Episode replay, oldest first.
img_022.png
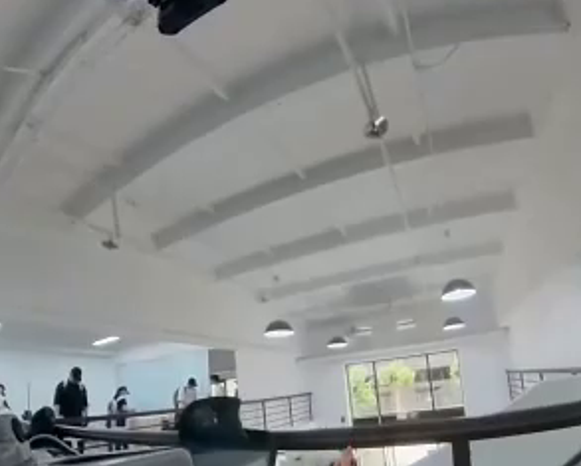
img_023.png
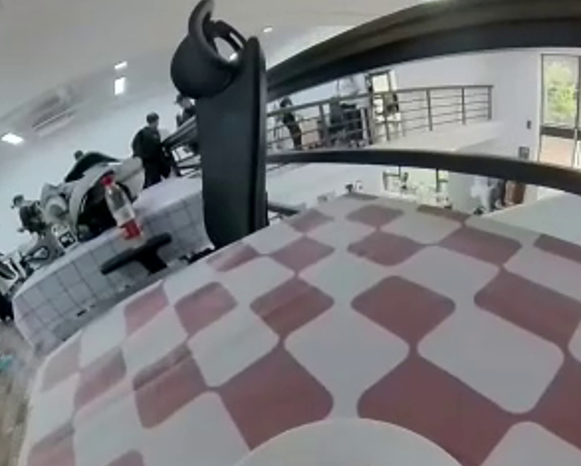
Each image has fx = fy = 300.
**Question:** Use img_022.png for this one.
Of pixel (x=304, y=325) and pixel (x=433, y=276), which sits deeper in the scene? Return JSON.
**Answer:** {"answer": "pixel (x=304, y=325)"}

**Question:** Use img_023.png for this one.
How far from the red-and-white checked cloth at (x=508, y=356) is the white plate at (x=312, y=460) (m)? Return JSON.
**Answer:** {"answer_m": 0.15}

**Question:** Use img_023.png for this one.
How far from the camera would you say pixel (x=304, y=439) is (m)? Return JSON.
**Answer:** {"answer_m": 0.14}

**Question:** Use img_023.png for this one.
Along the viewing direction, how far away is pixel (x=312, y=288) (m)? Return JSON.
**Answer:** {"answer_m": 0.30}

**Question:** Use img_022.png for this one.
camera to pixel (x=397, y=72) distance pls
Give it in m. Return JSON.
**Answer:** {"answer_m": 2.59}

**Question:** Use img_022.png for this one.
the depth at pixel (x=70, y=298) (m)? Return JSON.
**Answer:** {"answer_m": 3.75}

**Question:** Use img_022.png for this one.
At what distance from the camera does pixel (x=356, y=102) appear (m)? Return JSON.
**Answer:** {"answer_m": 2.93}

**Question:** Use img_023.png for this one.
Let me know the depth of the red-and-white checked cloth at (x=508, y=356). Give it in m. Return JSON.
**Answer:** {"answer_m": 0.16}

